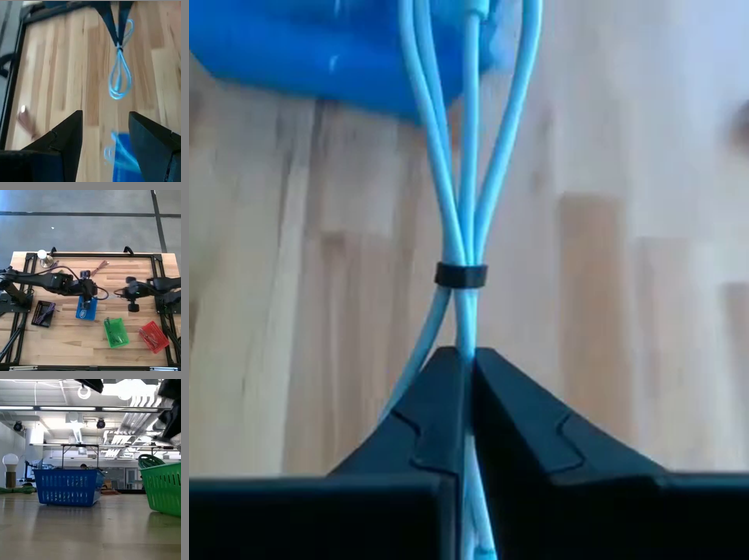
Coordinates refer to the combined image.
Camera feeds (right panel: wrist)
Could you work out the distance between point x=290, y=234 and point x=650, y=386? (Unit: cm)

19.6 cm.

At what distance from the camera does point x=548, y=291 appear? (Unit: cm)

26.5 cm.

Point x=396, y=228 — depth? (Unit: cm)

25.6 cm.

